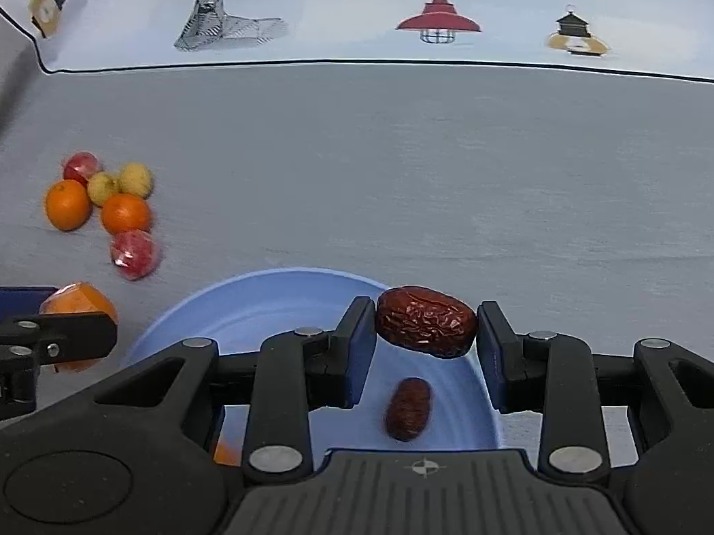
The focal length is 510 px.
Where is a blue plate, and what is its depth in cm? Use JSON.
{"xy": [247, 308], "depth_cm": 26.5}
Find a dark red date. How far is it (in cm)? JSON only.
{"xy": [417, 318], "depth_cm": 14.3}
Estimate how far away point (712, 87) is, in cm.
43.0
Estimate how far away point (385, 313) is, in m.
0.146
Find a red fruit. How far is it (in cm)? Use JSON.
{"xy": [134, 251], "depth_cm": 27.9}
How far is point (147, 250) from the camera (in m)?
0.287
